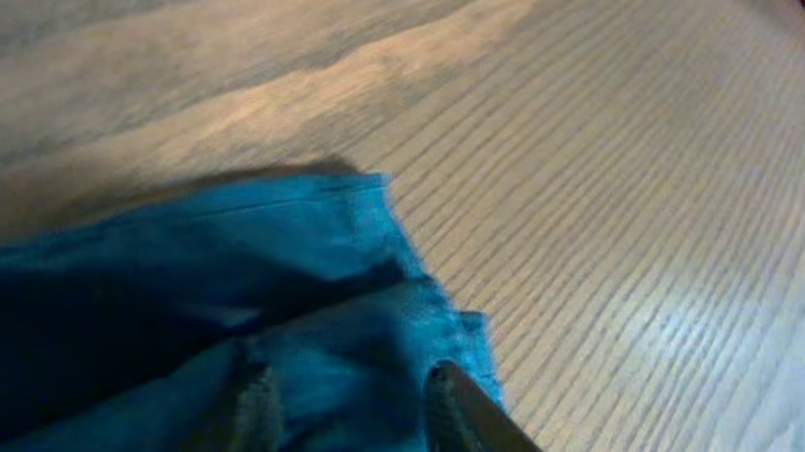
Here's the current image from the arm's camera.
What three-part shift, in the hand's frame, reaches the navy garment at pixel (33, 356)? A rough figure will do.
54 mm to the left, 8 mm up, 1 mm back.

